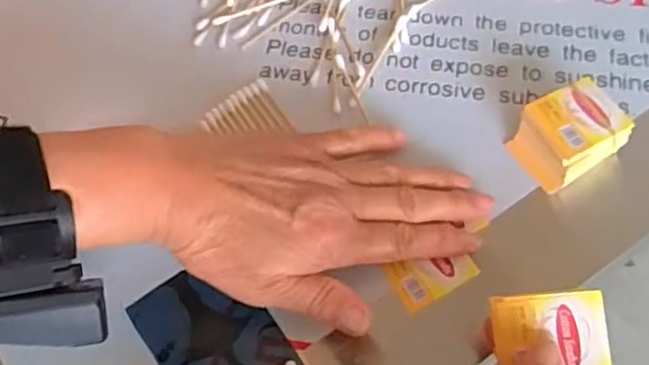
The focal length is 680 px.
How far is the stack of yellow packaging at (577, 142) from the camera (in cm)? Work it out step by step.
Endpoints: (518, 162), (611, 99)
True size ≈ 6.2 cm
Size in the image = √((611 - 518)² + (162 - 99)²) = 112 px
Distance = focal length · true size / size in the image = 680 · 6.2 / 112 = 37.6 cm
